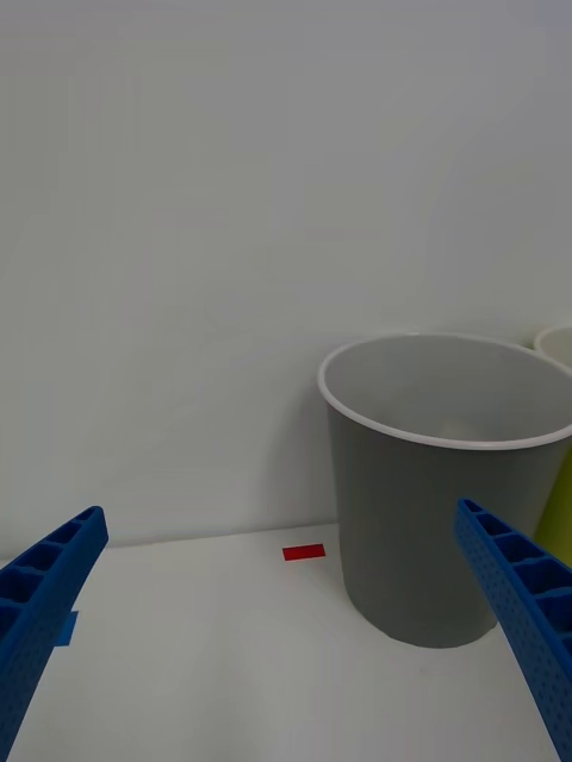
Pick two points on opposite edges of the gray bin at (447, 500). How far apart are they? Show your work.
True size: about 28.8 cm
Edges: (444, 335), (444, 648)
Size in the image = 648 - 335 = 313 px
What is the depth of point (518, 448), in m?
0.292
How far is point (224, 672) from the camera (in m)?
0.397
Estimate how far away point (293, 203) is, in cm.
40.3
